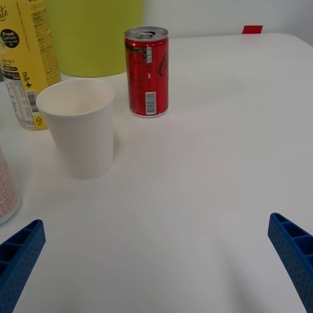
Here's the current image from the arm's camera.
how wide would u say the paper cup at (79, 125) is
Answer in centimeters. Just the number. 6.2
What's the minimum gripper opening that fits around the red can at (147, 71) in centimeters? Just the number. 5.0
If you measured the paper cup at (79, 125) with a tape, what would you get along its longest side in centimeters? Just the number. 9.9
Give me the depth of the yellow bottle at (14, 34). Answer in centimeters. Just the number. 31.0
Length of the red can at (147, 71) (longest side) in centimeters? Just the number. 11.1
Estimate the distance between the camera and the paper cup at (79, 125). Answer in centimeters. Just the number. 26.3
